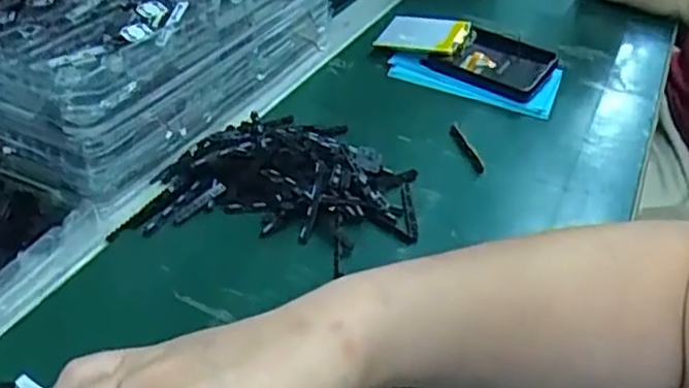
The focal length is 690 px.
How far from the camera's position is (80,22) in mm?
508

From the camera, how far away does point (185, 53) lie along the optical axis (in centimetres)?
49.8

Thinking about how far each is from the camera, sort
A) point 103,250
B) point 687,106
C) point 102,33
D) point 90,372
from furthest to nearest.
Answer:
point 687,106 → point 102,33 → point 103,250 → point 90,372

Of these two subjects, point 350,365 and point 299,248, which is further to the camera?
point 299,248

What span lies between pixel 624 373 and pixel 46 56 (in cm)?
41.0

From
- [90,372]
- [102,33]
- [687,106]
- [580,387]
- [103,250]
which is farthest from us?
[687,106]

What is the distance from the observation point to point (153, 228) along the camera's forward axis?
17.70 inches

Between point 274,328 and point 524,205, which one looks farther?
point 524,205

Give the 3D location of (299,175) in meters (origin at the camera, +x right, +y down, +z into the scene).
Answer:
(-0.031, -0.013, 0.481)

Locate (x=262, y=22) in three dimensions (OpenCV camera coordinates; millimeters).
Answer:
(-67, -140, 564)

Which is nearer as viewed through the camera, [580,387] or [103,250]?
[580,387]

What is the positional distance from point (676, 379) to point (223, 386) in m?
0.23

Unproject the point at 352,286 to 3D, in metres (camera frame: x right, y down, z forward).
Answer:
(0.004, 0.042, 0.317)

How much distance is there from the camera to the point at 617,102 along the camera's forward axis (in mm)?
662

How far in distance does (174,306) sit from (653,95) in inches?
20.39

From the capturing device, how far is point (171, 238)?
44.5 cm

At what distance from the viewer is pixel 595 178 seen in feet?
1.82

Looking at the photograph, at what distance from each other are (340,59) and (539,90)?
18.8cm

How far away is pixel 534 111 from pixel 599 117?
0.07 metres

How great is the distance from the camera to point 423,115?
60.7cm

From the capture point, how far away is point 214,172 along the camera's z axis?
0.49m

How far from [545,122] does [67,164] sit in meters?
0.40

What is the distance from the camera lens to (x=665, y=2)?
821 millimetres
